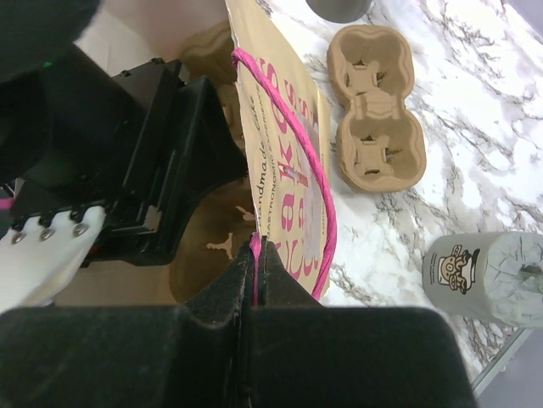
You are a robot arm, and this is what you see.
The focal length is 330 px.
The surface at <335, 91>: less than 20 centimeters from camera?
No
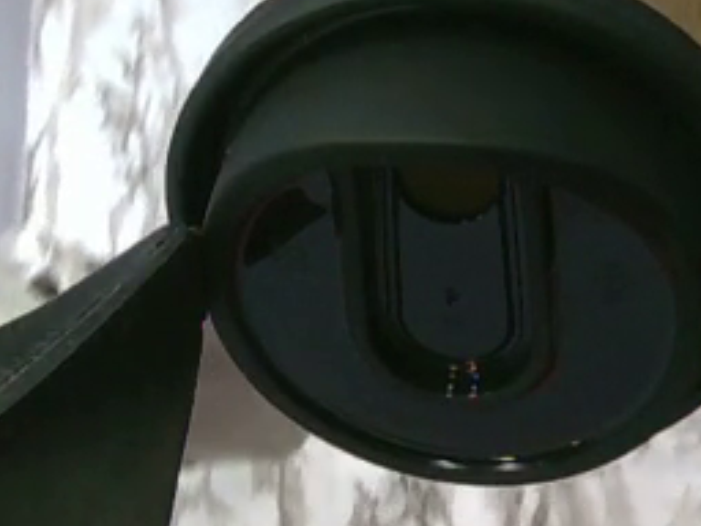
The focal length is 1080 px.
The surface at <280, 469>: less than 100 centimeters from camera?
Yes
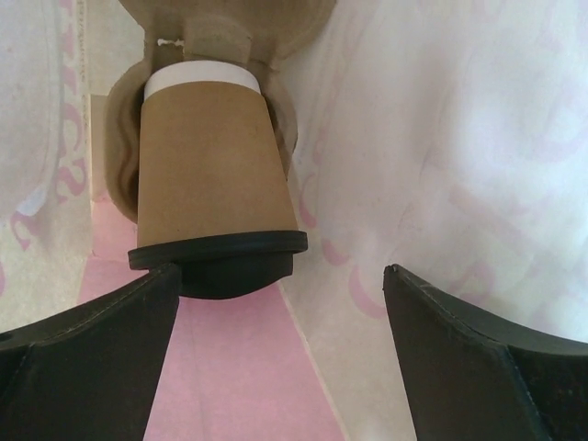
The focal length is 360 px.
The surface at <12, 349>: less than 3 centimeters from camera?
No
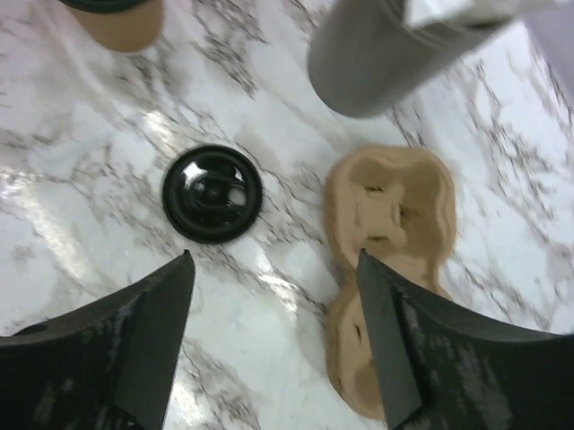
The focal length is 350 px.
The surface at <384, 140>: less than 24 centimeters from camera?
No
